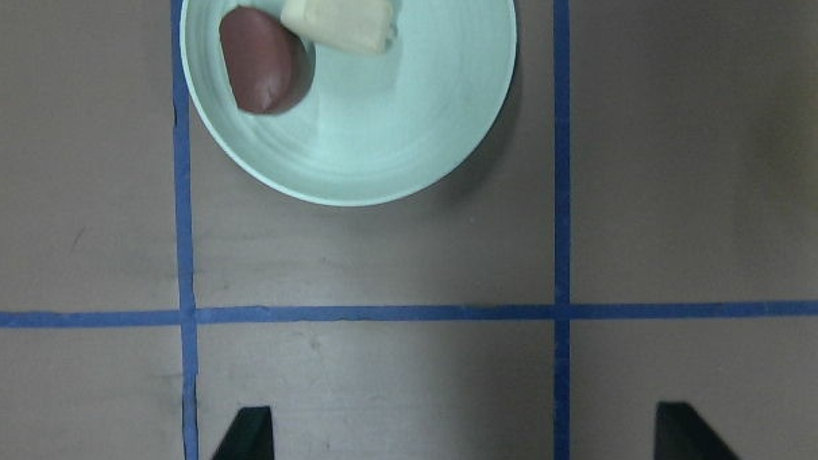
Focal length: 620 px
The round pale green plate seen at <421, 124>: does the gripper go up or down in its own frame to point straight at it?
Up.

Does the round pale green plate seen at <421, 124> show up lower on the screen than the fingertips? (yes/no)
No.

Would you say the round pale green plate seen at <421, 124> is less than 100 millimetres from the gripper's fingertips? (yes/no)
No.

